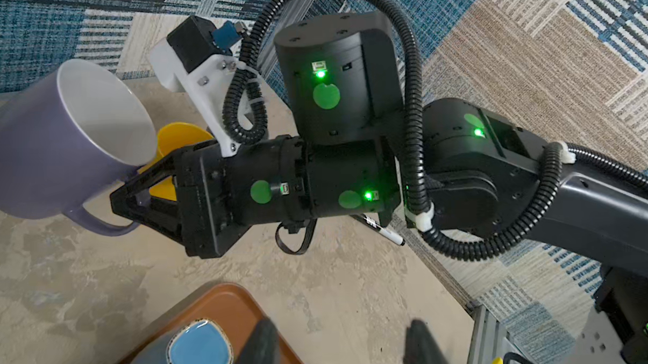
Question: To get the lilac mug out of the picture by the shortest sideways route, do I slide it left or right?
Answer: left

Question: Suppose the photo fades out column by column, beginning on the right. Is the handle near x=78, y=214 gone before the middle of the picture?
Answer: no

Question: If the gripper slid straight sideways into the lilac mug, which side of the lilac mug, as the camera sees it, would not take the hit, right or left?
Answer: left

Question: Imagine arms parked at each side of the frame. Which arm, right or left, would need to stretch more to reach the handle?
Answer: right

